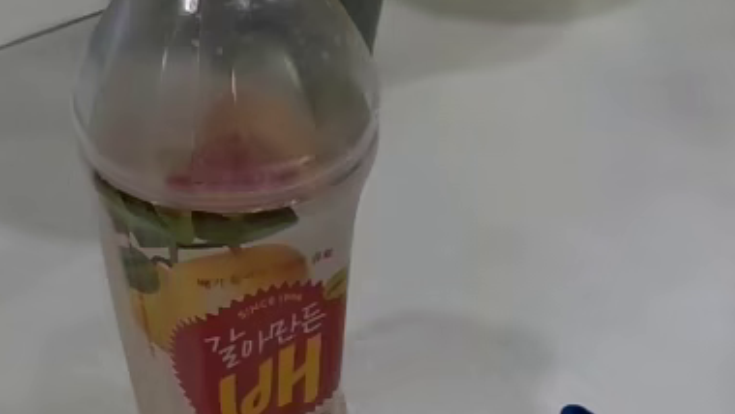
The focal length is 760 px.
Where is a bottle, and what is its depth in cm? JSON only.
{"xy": [227, 132], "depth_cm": 14.6}
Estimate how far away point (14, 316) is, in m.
0.319
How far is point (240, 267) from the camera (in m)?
0.163
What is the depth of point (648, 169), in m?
0.386
